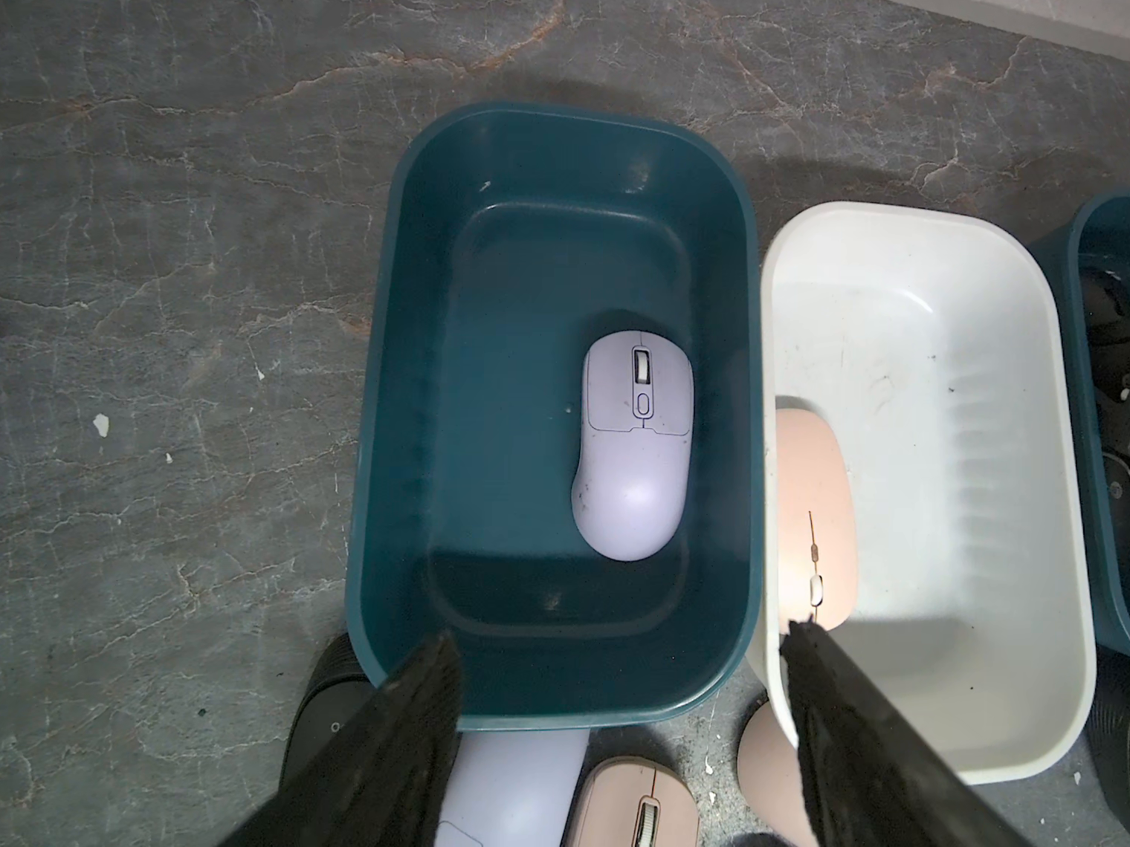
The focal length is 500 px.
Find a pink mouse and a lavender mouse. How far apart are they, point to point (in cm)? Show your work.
Pink mouse: pixel (813, 496), depth: about 26.0 cm
Lavender mouse: pixel (635, 450), depth: about 23.8 cm
Offset in the image plane: about 9.7 cm
Depth offset = 26.0 - 23.8 = 2.2 cm
Straight-line distance = sqrt(offset in the image plane^2 + depth offset^2) = sqrt(9.7^2 + 2.2^2) = 9.9 cm
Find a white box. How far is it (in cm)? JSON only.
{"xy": [1064, 418], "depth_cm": 24.5}
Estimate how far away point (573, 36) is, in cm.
31.0
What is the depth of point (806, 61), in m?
0.335
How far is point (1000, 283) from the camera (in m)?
0.268
